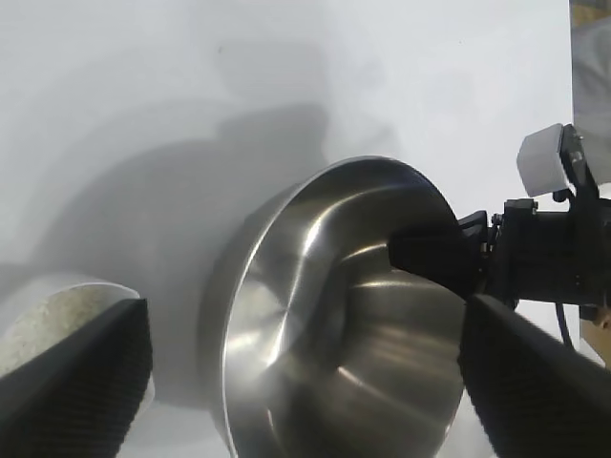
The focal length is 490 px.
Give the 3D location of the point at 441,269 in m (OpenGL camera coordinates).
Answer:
(0.091, -0.037, -0.347)

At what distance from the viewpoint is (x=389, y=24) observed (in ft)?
1.549

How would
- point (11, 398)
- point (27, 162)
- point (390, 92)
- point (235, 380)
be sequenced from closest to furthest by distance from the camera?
point (11, 398) < point (27, 162) < point (235, 380) < point (390, 92)

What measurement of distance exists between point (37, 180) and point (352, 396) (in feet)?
0.842

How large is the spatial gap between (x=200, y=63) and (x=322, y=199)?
126mm

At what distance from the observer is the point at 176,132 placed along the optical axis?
33.2 cm

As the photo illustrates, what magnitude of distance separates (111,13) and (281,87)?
0.434 ft

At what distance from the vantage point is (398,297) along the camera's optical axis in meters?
0.382

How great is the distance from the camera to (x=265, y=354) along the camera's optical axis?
0.365m

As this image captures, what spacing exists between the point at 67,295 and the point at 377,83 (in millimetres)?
322

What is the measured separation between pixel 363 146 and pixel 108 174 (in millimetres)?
229

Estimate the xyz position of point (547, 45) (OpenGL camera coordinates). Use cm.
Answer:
(32.6, 23.7, -68.8)

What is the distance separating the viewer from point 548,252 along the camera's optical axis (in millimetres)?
304

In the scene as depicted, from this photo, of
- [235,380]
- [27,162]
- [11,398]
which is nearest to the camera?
[11,398]

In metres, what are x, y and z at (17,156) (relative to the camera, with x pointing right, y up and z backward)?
(-0.160, 0.033, -0.271)

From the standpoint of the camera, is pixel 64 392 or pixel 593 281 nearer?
pixel 64 392

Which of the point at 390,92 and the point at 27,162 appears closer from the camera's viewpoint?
the point at 27,162

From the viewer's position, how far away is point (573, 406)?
0.078 metres

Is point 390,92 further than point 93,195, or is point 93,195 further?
point 390,92

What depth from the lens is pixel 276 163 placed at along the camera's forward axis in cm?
38.7

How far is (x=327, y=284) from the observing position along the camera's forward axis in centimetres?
38.6

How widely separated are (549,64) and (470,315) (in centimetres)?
68.6

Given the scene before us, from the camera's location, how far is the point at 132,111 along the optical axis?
312mm
